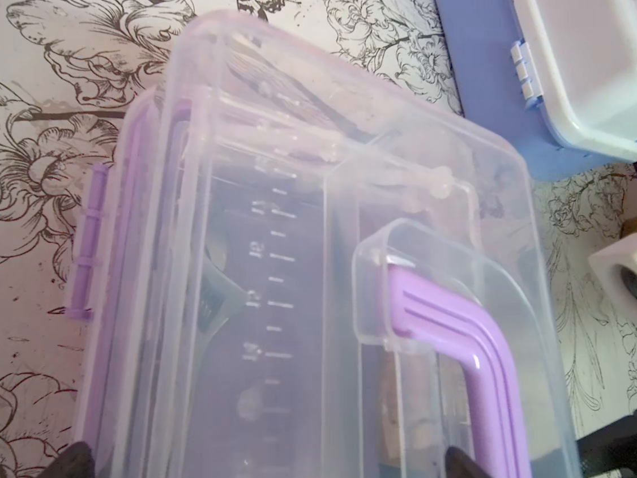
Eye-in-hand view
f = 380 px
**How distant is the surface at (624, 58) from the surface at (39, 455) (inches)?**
16.1 inches.

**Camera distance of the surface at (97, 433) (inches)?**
3.6 inches.

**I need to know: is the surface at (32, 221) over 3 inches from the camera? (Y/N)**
Y.

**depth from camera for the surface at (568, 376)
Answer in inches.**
14.6 inches.

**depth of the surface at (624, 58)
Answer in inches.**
11.7 inches.

